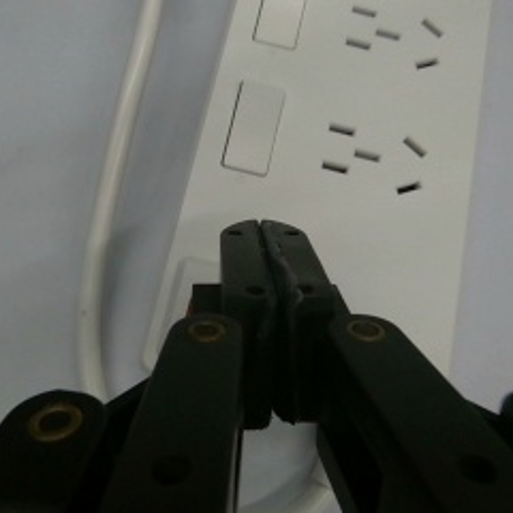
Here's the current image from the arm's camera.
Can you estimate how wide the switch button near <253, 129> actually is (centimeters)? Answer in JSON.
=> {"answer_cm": 1.4}
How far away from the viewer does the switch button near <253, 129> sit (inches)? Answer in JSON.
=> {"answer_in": 5.6}
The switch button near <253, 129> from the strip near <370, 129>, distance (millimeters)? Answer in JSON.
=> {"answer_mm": 37}
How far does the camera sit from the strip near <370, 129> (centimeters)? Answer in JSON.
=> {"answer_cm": 14.4}
